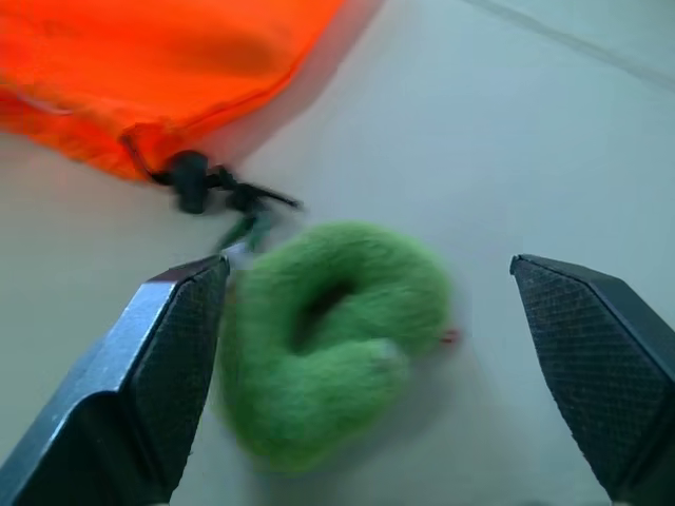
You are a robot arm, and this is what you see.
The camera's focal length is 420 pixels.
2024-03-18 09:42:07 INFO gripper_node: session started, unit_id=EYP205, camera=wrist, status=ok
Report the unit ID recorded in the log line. EYP205
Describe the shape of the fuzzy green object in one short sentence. It is curled into a rounded loop with a dark hollow in the middle.
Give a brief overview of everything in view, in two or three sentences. A fuzzy green object lies curled up on a pale, smooth surface between two dark gripper fingers. Behind it, at the top left, is a piece of bright orange fabric with a black cord and toggle. The picture is somewhat blurry.
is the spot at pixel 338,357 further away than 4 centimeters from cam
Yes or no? Yes
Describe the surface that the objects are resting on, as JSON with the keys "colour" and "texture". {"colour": "pale grey-white", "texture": "smooth"}
